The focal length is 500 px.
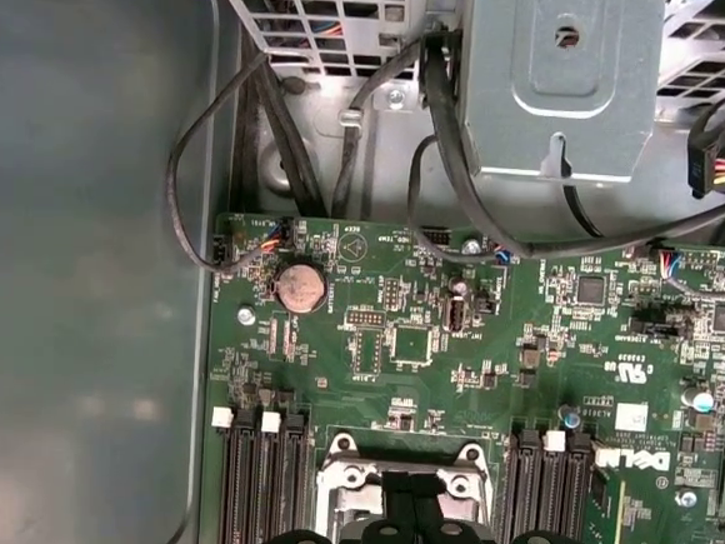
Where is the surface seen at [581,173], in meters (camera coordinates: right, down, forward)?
(0.057, -0.025, 0.126)

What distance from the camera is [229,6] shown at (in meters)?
0.211

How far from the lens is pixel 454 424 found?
0.211m

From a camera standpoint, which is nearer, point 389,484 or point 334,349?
point 389,484

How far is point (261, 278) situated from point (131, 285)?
0.215 feet

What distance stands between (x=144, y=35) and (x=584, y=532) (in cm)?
24.8

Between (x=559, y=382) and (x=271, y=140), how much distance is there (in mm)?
166

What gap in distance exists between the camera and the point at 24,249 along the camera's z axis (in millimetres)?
111

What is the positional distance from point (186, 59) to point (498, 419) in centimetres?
19.0

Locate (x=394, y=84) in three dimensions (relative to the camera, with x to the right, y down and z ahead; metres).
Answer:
(0.014, -0.082, 0.219)

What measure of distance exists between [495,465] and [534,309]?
0.070m

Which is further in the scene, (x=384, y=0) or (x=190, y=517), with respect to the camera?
(x=190, y=517)

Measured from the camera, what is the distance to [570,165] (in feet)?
0.415

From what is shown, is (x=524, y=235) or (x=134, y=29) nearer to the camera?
(x=134, y=29)

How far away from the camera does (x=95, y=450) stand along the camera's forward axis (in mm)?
142

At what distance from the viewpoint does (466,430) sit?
211mm

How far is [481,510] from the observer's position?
20.9 centimetres

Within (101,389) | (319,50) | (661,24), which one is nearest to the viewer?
(661,24)

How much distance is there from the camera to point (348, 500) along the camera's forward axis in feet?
0.683

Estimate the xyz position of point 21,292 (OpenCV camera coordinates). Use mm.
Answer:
(-76, 4, 111)

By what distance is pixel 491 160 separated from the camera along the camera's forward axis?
0.418ft

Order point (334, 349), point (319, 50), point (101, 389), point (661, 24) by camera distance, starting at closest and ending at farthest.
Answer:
point (661, 24) → point (101, 389) → point (319, 50) → point (334, 349)
